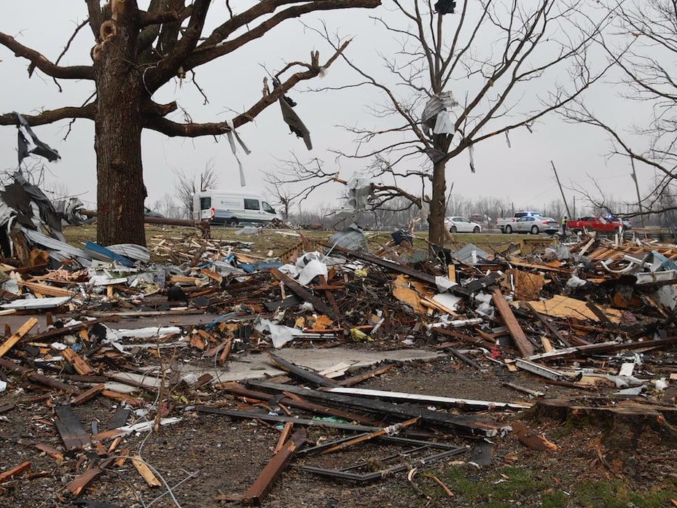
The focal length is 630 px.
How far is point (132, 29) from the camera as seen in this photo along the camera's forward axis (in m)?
11.7

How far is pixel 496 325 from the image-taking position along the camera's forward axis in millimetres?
8475

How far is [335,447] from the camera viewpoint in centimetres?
448

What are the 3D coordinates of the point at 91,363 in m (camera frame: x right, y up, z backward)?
(-2.58, -1.14, -6.36)

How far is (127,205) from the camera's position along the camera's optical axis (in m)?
11.9

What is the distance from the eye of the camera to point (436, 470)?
13.5 ft

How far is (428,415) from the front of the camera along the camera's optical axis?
4886 mm

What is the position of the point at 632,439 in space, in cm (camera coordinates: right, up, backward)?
(190, -120, -422)

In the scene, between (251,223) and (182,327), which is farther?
(251,223)

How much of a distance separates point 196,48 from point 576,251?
8.73 m

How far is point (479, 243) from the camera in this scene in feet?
83.0

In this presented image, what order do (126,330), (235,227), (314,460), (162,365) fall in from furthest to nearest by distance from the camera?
(235,227) > (126,330) > (162,365) > (314,460)

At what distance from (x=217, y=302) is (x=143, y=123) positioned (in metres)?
5.52

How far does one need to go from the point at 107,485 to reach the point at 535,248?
1350 centimetres

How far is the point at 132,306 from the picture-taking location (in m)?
8.79

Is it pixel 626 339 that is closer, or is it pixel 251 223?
pixel 626 339

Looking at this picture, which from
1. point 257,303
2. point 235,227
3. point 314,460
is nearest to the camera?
point 314,460

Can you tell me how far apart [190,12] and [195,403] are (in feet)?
28.6

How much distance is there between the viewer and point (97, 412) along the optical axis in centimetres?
510

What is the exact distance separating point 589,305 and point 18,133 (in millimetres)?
10934

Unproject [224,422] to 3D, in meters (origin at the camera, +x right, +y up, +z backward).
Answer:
(-0.94, -1.37, -5.05)

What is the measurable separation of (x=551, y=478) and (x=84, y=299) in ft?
23.0

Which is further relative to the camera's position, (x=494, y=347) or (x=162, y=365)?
(x=494, y=347)
